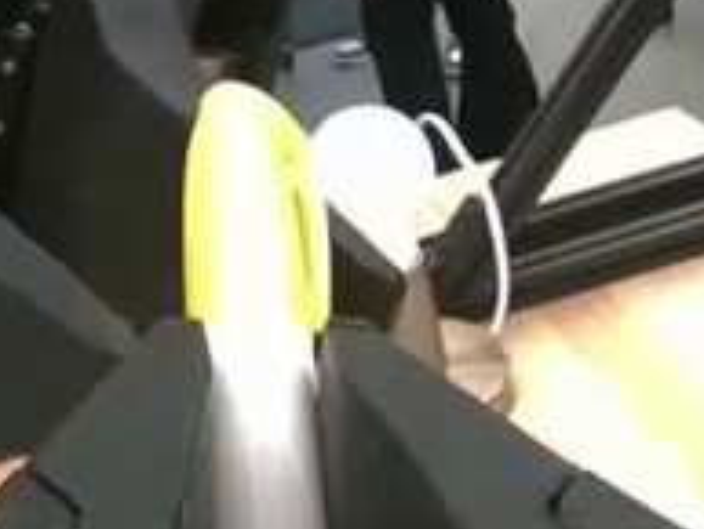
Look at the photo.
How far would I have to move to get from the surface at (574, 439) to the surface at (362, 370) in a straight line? About 46.5cm.
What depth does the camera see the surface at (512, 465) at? About 8.0cm.
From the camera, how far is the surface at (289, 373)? About 10.6cm.
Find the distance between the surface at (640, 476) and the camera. About 51.8cm.
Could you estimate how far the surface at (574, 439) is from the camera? About 54.7cm.
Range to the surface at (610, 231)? About 66.8cm.
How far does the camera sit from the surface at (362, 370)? About 9.7cm.
